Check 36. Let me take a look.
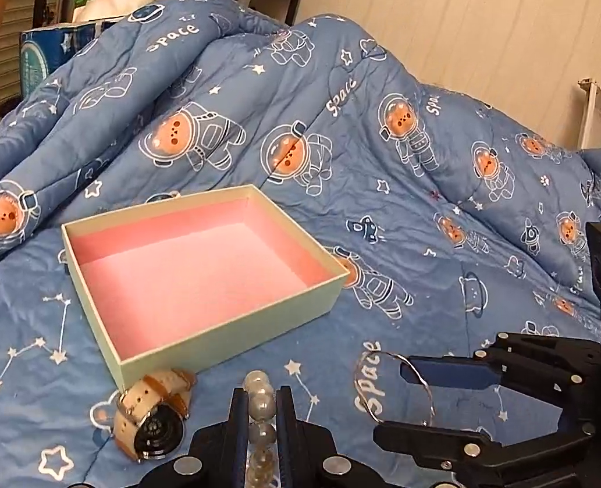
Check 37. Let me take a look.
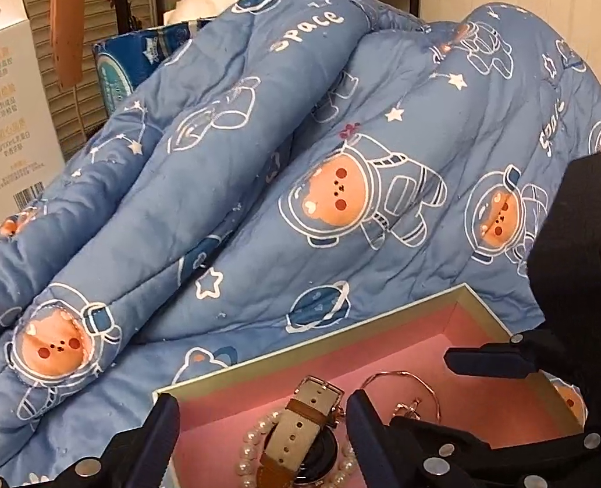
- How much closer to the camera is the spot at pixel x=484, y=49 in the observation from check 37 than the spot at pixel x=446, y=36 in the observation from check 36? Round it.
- 90 cm.
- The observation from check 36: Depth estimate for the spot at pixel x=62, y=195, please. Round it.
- ~29 cm.
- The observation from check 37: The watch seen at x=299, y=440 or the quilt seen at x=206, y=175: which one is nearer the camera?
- The watch.
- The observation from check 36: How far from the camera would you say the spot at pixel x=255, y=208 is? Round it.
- ~38 cm.
